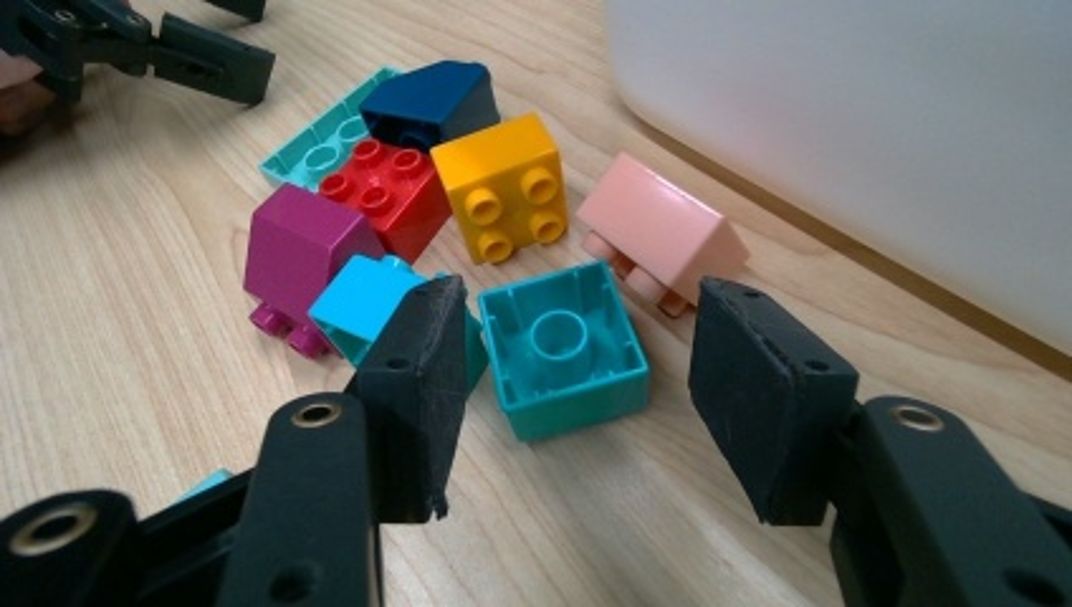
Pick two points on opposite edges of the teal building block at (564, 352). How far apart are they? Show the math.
Physical size ≈ 3.6 cm
Endpoints: (544, 277), (585, 426)
Apparent size = sqrt((585 - 544)^2 + (426 - 277)^2) = 155 px
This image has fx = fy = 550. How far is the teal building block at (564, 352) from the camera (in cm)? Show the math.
Distance = focal length * physical size / apparent size = 550 * 3.6 / 155 = 12.8 cm
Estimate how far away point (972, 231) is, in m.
0.111
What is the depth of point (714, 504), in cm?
11.8
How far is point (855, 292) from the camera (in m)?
0.142
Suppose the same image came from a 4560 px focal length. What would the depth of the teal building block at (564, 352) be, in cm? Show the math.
Distance = focal length * physical size / apparent size = 4560 * 3.6 / 155 = 105.9 cm
